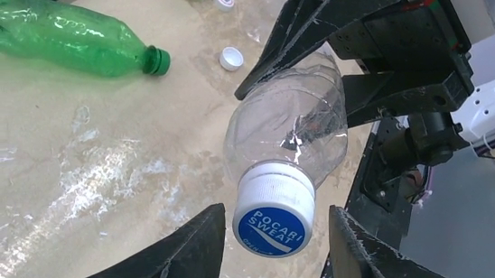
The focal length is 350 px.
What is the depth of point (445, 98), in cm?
19.5
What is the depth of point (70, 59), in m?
0.335
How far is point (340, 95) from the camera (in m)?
0.192
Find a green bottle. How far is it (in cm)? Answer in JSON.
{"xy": [77, 38], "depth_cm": 32.6}
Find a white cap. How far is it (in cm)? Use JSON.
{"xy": [274, 217], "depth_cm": 12.4}
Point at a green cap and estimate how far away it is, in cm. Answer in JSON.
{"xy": [157, 59], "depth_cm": 39.2}
